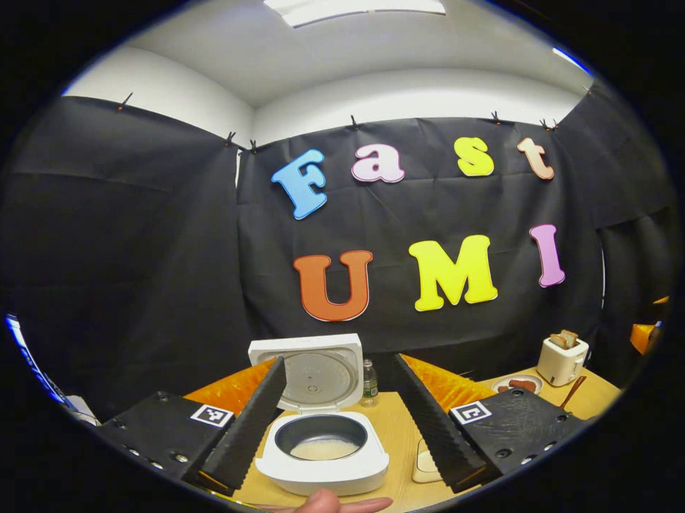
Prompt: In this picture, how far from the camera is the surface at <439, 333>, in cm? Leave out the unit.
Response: 72.0

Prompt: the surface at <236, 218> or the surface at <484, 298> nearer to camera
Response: surface at <484, 298>

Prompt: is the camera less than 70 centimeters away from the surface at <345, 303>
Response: no

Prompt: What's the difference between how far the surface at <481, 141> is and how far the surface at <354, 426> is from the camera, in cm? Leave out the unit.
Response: 45.2

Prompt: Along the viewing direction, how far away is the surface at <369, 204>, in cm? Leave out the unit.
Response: 89.2

